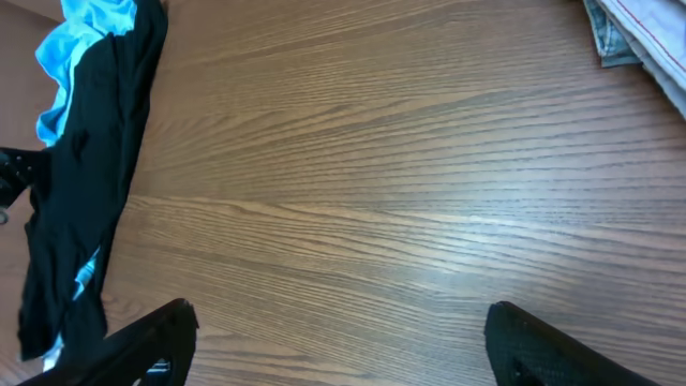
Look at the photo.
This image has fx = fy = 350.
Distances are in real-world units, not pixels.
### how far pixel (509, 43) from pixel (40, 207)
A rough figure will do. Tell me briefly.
It comes to 777 millimeters.

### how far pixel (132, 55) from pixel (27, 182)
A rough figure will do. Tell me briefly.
It comes to 269 millimeters.

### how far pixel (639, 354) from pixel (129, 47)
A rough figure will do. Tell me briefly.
It comes to 769 millimeters.

